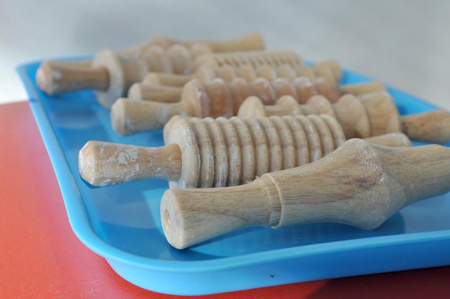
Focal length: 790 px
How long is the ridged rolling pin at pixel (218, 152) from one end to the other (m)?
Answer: It's about 0.195 metres long.
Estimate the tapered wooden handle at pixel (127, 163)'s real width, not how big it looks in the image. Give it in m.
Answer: I'd say 0.021 metres.
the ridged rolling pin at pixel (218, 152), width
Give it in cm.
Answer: Probably around 4.0 centimetres.
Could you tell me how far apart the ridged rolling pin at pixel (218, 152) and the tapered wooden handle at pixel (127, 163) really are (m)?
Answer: Somewhere around 0.054 metres.
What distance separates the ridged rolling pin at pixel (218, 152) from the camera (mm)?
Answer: 465 millimetres.
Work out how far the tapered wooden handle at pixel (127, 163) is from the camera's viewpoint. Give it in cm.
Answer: About 45.4 centimetres.
